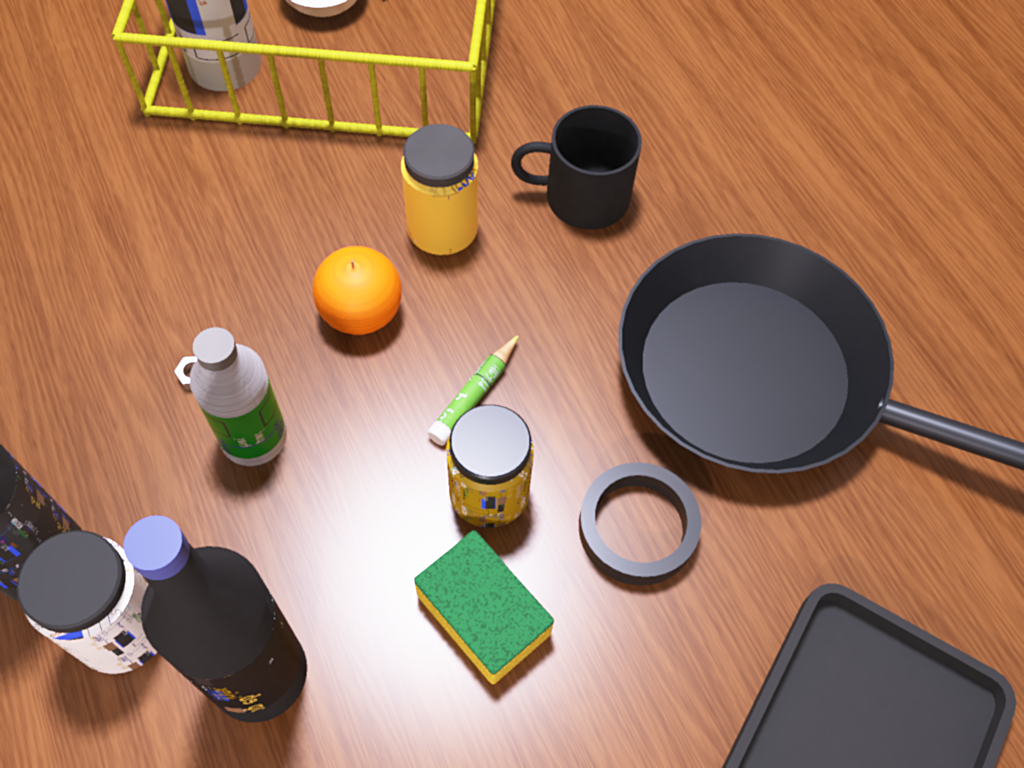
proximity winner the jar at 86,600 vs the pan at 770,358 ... jar
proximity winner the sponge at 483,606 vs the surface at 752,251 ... sponge at 483,606
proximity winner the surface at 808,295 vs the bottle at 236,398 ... bottle at 236,398
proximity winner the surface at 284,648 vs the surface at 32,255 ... surface at 284,648
